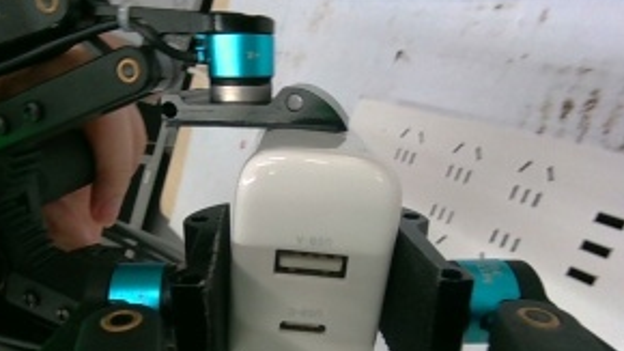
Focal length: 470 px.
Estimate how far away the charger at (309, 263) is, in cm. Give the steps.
Actual span ≈ 3.2 cm
Edge pixels: (231, 254), (387, 273)
Span in the image = sqrt((387 - 231)^2 + (273 - 254)^2) = 157 px
Depth = focal length * actual span / span in the image = 470 * 3.2 / 157 = 9.6 cm
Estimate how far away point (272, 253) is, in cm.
9.4
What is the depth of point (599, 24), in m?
0.249
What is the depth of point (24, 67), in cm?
11.8
